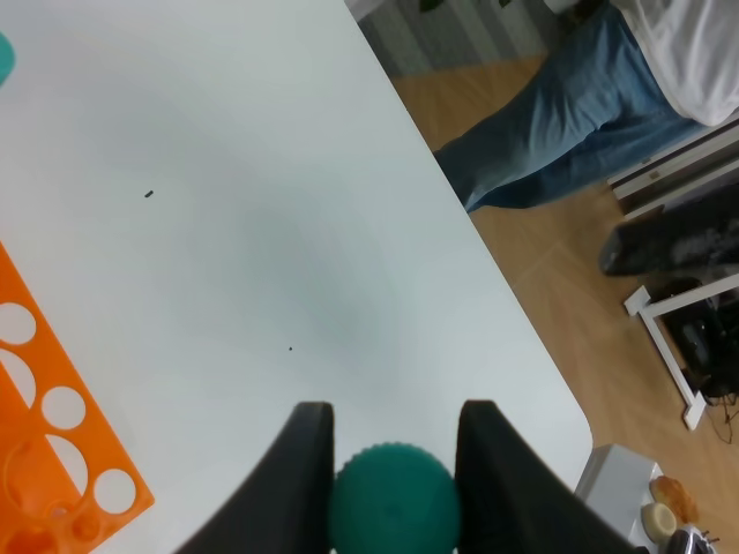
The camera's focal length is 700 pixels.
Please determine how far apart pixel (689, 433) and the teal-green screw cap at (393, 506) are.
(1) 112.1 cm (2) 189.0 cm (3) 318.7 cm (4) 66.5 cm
3
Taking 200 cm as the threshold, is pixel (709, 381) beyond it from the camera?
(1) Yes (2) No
1
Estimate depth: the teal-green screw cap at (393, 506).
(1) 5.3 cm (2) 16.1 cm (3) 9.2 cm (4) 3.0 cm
3
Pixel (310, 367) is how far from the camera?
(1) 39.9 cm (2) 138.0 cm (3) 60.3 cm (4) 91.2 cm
1
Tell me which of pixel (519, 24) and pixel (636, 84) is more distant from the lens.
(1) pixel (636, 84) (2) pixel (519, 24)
2
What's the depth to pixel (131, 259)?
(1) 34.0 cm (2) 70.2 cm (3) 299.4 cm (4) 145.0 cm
1
